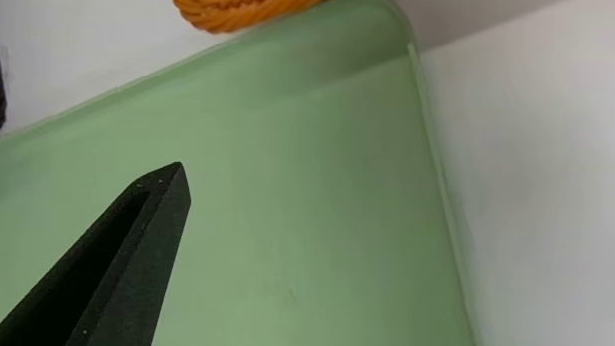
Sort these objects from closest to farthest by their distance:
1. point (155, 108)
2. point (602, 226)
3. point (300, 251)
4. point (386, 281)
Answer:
point (602, 226), point (386, 281), point (300, 251), point (155, 108)

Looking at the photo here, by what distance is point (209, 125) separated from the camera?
1.360 feet

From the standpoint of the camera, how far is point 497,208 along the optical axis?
1.054 ft

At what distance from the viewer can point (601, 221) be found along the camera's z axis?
29.5cm

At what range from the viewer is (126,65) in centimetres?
45.7

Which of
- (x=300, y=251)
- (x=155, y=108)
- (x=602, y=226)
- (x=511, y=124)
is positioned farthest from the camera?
(x=155, y=108)

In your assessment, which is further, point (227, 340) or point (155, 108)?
point (155, 108)

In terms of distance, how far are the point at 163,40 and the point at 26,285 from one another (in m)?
0.202

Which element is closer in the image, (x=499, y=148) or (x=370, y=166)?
(x=499, y=148)

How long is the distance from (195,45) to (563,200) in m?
0.248

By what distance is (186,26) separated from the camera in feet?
1.425

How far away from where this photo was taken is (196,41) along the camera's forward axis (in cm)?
42.9

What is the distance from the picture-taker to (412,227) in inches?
13.45

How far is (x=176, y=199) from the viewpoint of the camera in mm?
117

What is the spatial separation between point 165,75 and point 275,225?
5.05 inches

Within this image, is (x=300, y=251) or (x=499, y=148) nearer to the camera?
(x=499, y=148)

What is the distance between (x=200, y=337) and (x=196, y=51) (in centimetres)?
18.0

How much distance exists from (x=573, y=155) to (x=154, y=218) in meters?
0.253

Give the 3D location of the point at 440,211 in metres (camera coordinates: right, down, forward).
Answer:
(0.070, 0.020, 0.335)

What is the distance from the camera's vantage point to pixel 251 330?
15.11 inches

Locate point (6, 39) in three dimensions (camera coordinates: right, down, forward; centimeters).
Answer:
(-22.4, -9.9, 52.2)

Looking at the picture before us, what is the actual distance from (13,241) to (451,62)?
13.47 inches

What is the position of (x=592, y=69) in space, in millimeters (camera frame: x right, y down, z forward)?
(139, -51, 306)
